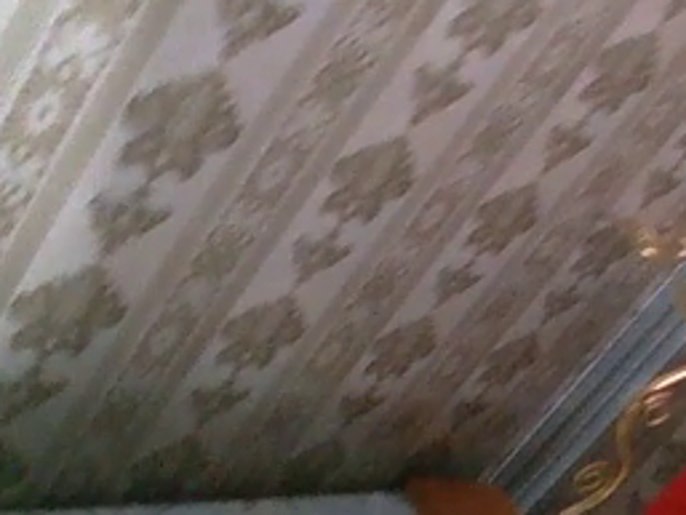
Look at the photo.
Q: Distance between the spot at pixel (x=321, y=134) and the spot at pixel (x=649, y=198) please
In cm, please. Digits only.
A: 34
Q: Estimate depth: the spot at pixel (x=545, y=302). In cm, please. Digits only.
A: 87
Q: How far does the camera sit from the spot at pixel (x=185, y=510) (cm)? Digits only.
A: 78
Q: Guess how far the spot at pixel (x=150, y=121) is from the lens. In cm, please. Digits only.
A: 56
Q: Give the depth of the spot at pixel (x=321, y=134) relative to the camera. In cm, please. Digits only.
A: 62
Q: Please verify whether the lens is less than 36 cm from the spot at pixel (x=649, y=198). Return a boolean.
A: false
